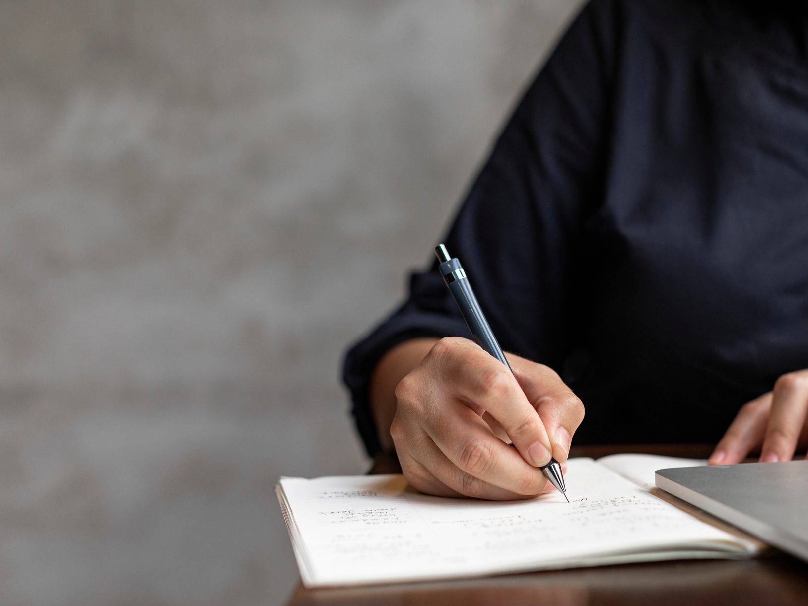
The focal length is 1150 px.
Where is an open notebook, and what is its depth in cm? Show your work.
Pixel: (495, 529)
Edges: (289, 529), (756, 542)
Size in pixels = √((756 - 289)² + (542 - 529)²) = 467 px
Real size ≈ 22.7 cm
Distance from the camera = focal length · real size / size in pixels = 1150 · 22.7 / 467 = 55.9 cm
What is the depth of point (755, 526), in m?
0.533
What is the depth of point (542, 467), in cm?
61.7
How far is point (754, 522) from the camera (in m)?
0.533
